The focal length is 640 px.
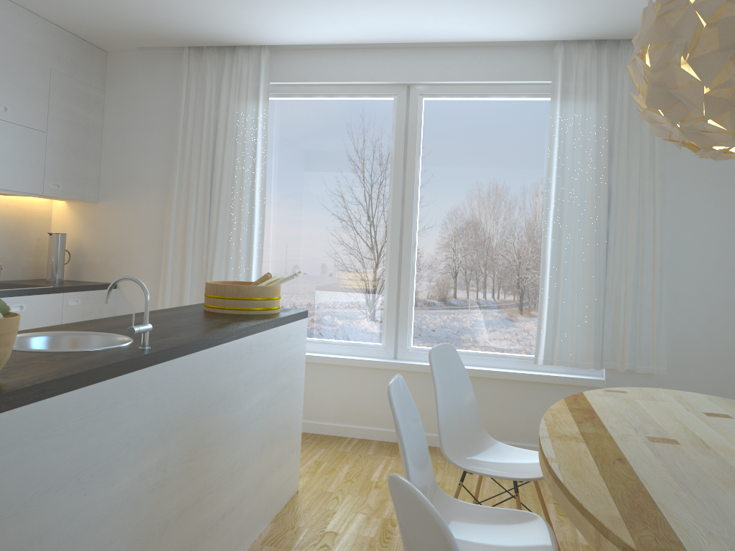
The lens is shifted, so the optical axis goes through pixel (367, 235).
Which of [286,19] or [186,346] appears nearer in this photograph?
[186,346]

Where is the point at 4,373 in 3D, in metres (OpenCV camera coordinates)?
(-0.84, 0.32, 1.48)

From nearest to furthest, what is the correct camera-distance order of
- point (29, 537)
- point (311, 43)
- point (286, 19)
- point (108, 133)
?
point (29, 537) < point (286, 19) < point (311, 43) < point (108, 133)

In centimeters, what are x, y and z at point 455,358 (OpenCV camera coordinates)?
(38, 54, 278)

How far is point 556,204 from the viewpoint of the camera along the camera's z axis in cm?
408

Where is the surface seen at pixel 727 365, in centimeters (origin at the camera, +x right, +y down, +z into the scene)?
(222, 80, 392)

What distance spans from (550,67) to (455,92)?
644 mm

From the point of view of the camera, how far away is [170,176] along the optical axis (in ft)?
15.2

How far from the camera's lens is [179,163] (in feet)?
15.2

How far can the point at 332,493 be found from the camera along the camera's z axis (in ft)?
10.9

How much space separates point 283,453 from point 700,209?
292 cm

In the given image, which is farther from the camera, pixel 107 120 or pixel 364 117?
pixel 107 120

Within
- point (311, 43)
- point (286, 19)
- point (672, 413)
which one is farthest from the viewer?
point (311, 43)

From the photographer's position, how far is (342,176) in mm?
4543

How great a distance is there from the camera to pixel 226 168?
453cm

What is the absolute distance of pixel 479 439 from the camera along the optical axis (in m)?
2.75

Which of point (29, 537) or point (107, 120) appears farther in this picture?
point (107, 120)

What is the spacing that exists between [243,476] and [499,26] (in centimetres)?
293

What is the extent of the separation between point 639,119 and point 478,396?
6.76ft

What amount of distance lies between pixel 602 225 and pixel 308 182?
6.64 ft

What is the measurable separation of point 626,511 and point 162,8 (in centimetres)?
367

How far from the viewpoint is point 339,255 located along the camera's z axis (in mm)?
4524

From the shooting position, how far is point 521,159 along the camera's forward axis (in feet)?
14.1
